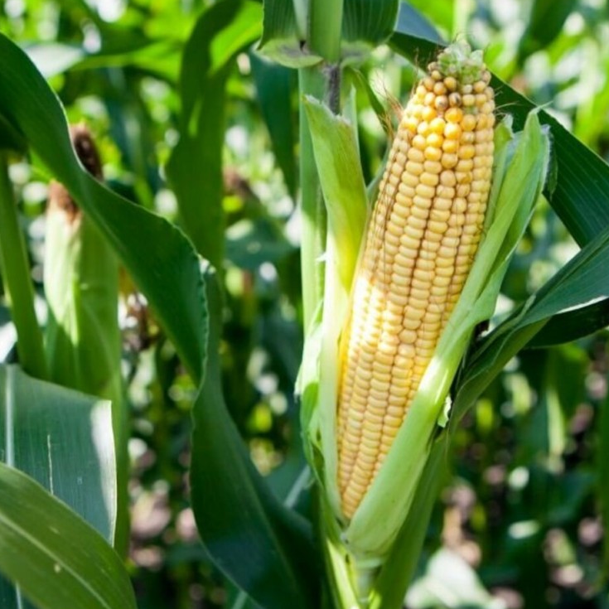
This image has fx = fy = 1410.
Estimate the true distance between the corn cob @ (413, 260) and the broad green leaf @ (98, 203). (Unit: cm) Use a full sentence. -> Measured point to point, the corn cob @ (413, 260) and the broad green leaf @ (98, 203) are 15.3 cm apart.
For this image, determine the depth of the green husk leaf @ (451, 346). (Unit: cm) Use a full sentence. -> Seen from the camera, the green husk leaf @ (451, 346) lies at a depth of 54.8 cm.
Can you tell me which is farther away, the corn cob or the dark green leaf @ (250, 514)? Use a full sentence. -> Checking the corn cob against the dark green leaf @ (250, 514), the farther from the camera turns out to be the dark green leaf.
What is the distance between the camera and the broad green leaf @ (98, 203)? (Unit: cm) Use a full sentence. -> The estimated depth of the broad green leaf @ (98, 203) from the camera is 61.4 cm.
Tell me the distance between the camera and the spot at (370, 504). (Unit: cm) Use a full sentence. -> In camera coordinates, the spot at (370, 504) has a depth of 57.1 cm.
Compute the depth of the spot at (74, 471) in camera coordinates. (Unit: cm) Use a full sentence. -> The camera sees the spot at (74, 471) at a depth of 57.2 cm.
